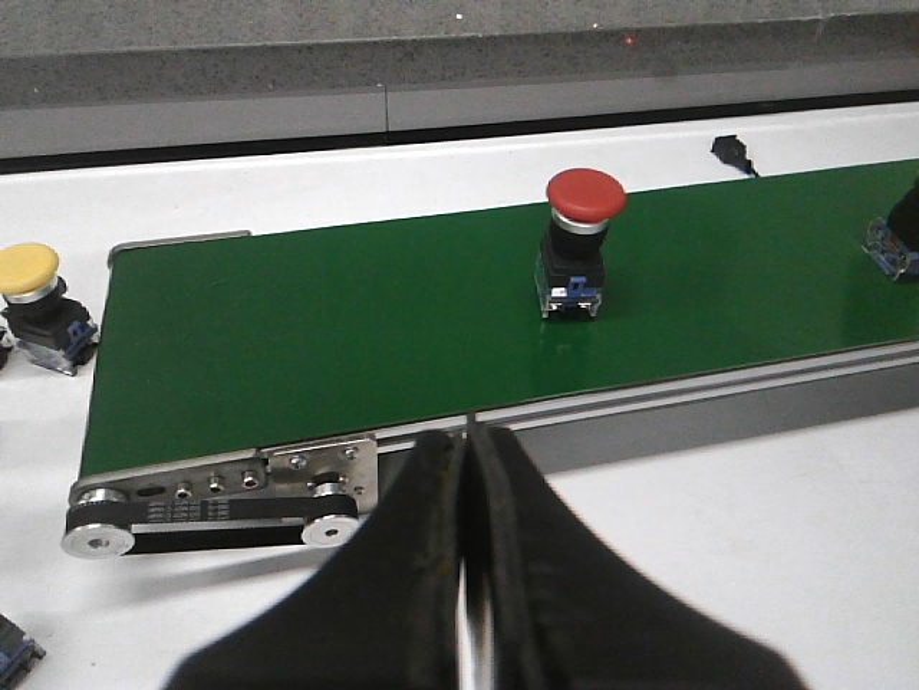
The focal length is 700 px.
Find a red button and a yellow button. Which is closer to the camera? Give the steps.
Red button: pixel (585, 194), depth ≈ 32.6 cm
Yellow button: pixel (26, 265), depth ≈ 38.5 cm
Comparison: 32.6 < 38.5
Closer: red button
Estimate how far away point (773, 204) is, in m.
0.453
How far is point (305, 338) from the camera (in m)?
0.364
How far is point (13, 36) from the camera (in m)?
0.513
